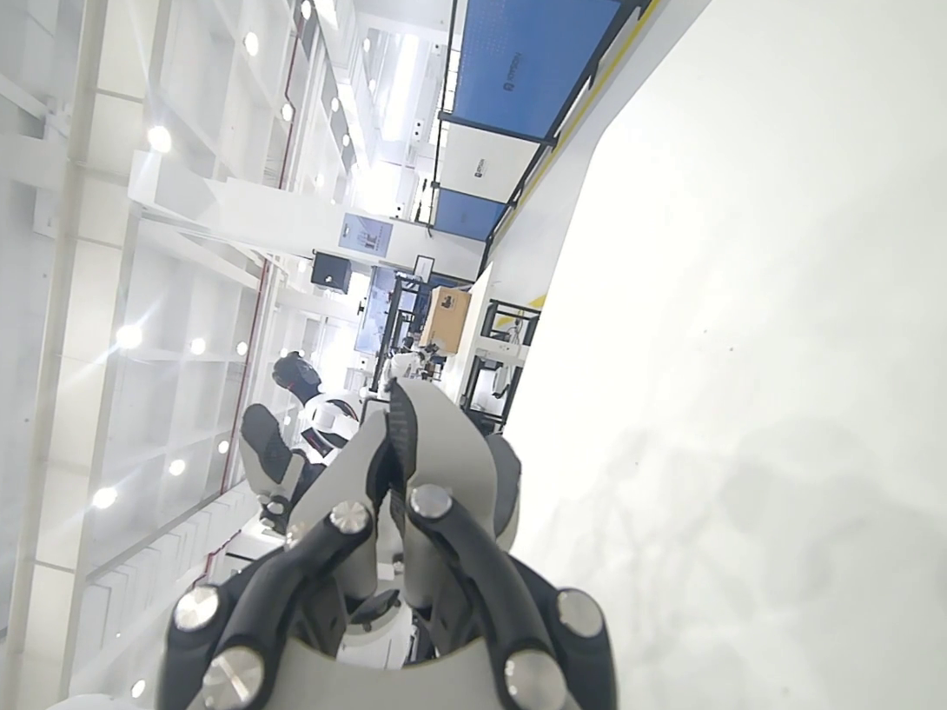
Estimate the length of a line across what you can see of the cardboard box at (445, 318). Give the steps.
Physical span ~ 28.3 cm
Opposite edges: (438, 348), (453, 288)
Span in the image = sqrt((453 - 438)**2 + (348 - 288)**2) = 62 px
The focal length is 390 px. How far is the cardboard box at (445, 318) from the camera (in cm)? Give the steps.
Distance from the camera = focal length * physical span / span in the image = 390 * 28.3 / 62 = 178.0 cm
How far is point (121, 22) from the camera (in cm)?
250.3
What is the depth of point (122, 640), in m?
3.786
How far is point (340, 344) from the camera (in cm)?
533.0
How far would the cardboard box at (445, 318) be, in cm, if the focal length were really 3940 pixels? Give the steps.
Distance from the camera = focal length * physical span / span in the image = 3940 * 28.3 / 62 = 1798.4 cm
